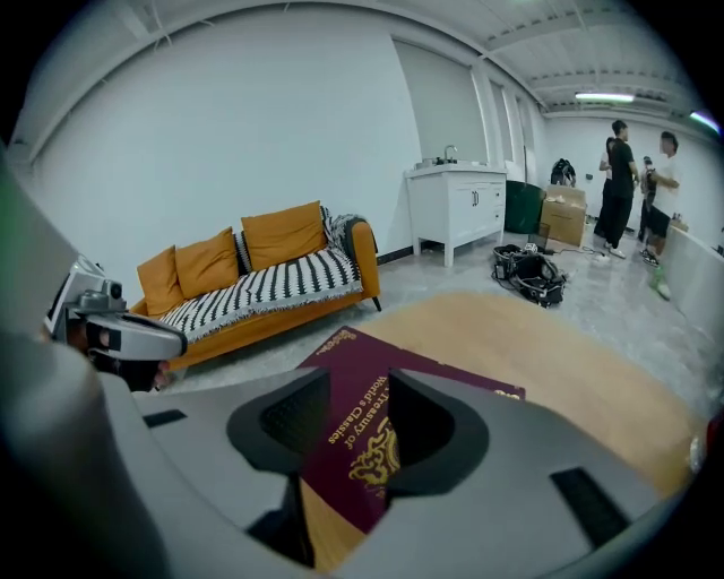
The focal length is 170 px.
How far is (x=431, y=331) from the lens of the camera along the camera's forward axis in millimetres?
247

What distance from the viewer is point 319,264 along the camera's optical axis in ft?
2.76

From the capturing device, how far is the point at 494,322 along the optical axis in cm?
22.4

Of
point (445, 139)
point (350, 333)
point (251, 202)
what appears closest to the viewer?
point (350, 333)

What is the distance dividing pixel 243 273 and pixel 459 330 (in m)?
1.33

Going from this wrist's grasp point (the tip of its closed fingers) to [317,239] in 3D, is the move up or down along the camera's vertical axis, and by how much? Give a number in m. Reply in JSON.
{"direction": "up", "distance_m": 0.373}

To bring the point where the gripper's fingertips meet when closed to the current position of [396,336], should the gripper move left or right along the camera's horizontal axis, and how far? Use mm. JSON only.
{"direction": "right", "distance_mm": 65}

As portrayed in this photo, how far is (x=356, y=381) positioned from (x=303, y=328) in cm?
93.5

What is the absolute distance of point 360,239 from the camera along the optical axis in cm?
75.1

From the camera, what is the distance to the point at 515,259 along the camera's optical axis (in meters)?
0.94

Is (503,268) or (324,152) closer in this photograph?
(503,268)

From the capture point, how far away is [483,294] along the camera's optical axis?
0.29 metres

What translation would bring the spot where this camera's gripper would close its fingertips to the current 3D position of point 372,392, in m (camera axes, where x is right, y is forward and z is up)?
(0.021, 0.049, -0.053)

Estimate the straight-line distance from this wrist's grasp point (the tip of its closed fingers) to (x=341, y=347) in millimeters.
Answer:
109

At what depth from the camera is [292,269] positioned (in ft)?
2.85

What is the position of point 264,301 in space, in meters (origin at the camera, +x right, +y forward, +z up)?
(-0.411, 0.680, -0.058)

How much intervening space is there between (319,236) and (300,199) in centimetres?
38.4

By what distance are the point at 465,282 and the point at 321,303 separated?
100.1 cm

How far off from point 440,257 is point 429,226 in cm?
33.4

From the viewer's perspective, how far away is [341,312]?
110.1cm

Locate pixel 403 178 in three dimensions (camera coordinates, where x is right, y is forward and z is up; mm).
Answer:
(404, 1369, 1005)

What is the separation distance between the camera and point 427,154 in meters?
1.50

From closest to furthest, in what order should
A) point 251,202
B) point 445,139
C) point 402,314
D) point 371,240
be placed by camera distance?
point 402,314 < point 371,240 < point 251,202 < point 445,139

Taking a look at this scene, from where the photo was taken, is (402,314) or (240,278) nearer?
(402,314)

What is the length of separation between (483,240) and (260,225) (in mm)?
2242

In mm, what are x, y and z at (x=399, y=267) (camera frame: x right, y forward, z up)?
(371, 1512, 186)

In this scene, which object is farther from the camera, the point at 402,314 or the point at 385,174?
the point at 385,174
